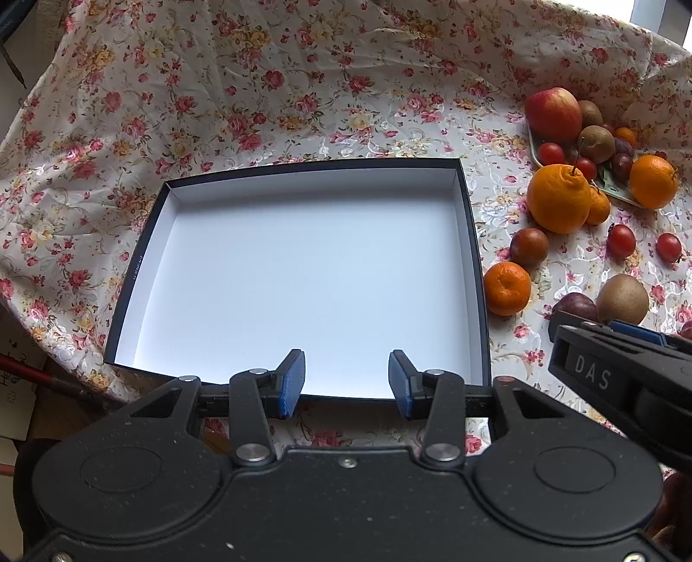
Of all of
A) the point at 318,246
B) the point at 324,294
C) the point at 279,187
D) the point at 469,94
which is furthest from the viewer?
the point at 469,94

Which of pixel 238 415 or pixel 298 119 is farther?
pixel 298 119

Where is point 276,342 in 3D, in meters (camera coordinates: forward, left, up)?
(0.264, 0.061, -0.051)

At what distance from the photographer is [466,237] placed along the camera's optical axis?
0.257m

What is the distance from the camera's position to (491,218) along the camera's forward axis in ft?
0.966

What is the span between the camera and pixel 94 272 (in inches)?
12.35

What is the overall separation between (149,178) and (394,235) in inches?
12.50

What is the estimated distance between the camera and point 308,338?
10.32 inches

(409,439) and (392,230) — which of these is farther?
(392,230)

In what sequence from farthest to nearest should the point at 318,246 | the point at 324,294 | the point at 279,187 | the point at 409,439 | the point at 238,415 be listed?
the point at 279,187, the point at 318,246, the point at 324,294, the point at 409,439, the point at 238,415

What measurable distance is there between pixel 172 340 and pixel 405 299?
0.222 m

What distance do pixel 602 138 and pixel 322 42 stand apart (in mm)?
359

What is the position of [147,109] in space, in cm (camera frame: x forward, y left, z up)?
(30.5, 25.4, 21.7)

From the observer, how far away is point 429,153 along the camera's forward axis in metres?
0.344

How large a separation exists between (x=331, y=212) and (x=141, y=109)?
0.931ft

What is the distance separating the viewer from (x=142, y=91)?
288 mm

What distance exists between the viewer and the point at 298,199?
329 mm

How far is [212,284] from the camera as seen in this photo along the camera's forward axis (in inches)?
11.70

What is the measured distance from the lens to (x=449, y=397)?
85mm

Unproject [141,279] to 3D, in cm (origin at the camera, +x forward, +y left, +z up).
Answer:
(28.9, 21.9, 0.3)

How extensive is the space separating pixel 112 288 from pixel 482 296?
404mm

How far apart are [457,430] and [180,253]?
33.6cm
